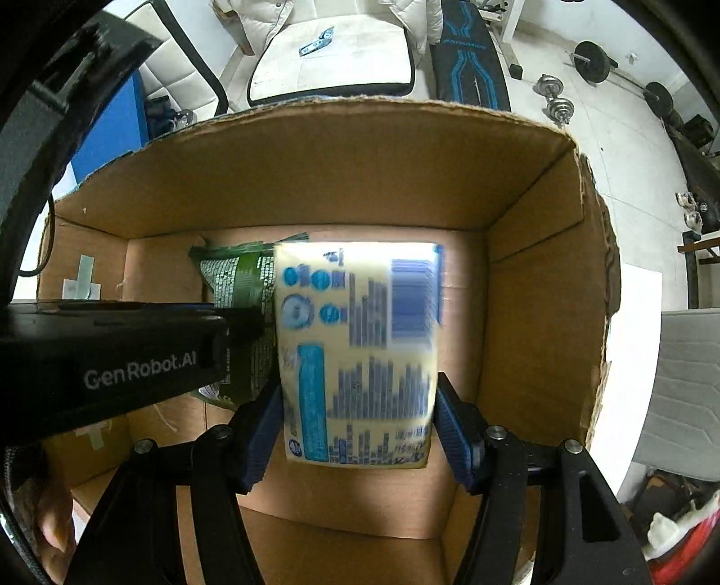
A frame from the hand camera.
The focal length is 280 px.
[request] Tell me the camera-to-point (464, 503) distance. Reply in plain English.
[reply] Close to 134 millimeters.
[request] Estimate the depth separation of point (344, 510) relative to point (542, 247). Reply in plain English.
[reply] Roughly 72 millimeters farther from the camera.
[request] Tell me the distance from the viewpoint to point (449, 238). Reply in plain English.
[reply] Around 160 millimeters.
